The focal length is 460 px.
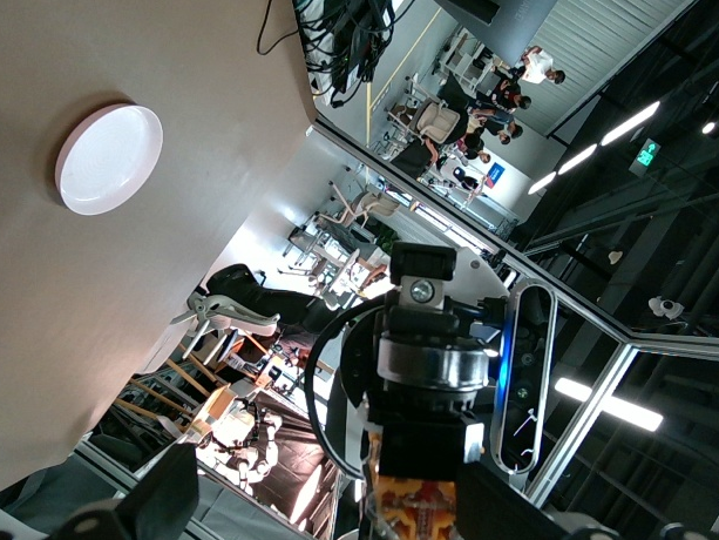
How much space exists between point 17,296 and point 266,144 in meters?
0.65

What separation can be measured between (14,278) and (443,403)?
2.320 feet

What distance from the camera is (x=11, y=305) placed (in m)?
0.66

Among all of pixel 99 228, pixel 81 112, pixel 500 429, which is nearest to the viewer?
pixel 500 429

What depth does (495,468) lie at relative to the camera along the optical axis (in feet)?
0.73

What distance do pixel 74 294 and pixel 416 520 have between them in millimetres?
823

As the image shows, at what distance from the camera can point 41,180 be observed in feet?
1.89

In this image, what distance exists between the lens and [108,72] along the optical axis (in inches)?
22.44

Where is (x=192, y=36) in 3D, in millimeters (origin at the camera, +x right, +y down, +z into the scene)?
(-245, -342, 671)

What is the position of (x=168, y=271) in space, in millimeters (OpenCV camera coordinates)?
(-448, 4, 1067)

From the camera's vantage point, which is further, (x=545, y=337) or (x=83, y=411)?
(x=83, y=411)

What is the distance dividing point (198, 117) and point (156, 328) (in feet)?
2.08

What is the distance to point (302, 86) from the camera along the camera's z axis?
112.5 centimetres

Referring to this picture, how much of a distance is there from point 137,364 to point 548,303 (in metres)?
1.25

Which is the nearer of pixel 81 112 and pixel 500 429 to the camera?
pixel 500 429

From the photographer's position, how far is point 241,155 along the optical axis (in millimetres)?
1047

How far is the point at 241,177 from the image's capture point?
3.669 ft

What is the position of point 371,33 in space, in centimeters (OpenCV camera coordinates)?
(3.0, -60.6, 116.8)

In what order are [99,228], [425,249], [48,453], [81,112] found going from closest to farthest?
1. [425,249]
2. [81,112]
3. [99,228]
4. [48,453]

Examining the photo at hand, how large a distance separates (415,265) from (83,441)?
1.34 meters

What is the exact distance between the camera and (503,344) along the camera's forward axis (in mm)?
234

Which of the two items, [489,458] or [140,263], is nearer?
[489,458]

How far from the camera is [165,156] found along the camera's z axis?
788 mm
